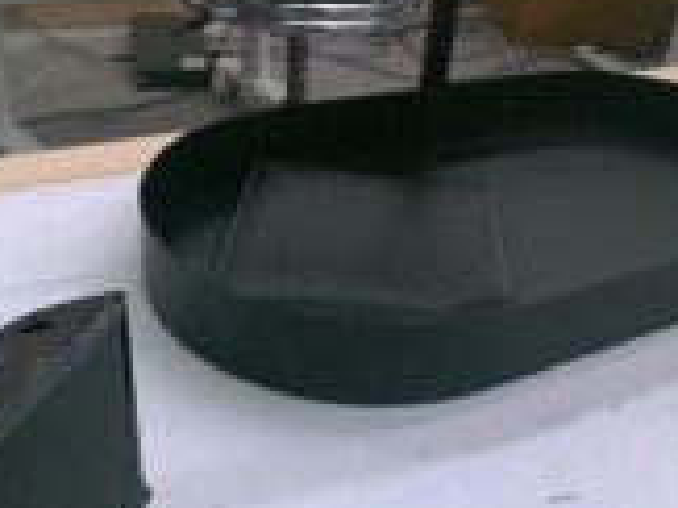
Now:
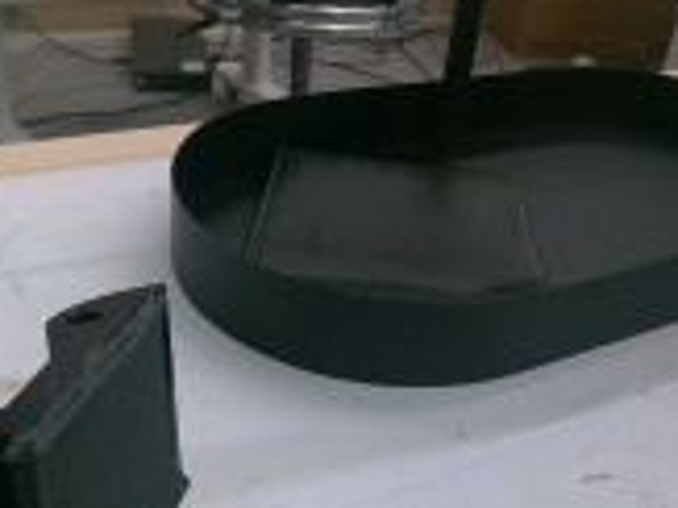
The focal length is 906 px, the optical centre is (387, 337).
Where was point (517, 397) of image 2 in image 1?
[486, 415]
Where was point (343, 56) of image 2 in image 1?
[342, 49]
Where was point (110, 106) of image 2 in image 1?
[110, 104]
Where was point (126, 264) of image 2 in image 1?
[98, 283]
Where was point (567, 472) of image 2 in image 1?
[533, 493]
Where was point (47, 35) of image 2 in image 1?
[48, 34]
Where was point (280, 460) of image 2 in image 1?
[243, 485]
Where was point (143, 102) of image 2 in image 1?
[144, 99]
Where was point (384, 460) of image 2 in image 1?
[348, 483]
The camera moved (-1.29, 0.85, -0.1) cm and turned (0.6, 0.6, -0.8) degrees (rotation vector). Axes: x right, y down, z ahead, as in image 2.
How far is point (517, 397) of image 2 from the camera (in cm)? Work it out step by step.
Match in image 1: (486, 415)
Lens distortion: small
With the camera's turn undone = (486, 415) rotated by (-0.6, -0.6, 0.8) degrees = (475, 426)
Disparity in x = 475 - 517 = -42 px
Pixels from centre = 475 - 387 = 88 px
Depth = (focal length * move right - pixels from centre * move ahead) / disparity = (906 * (-1.29) - 88 * (-0.1)) / (-42) = (-1168.74 - (-8.8)) / (-42) = -1159.94 / (-42) = 27.6 cm
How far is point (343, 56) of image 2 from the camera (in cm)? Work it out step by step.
Match in image 1: (342, 49)
Lens distortion: small
With the camera's turn undone = (342, 49) rotated by (-0.6, -0.6, 0.8) degrees = (337, 59)
Disparity in x = 337 - 343 = -6 px, too small to triangulate
Estimated depth ~ 243.3 cm
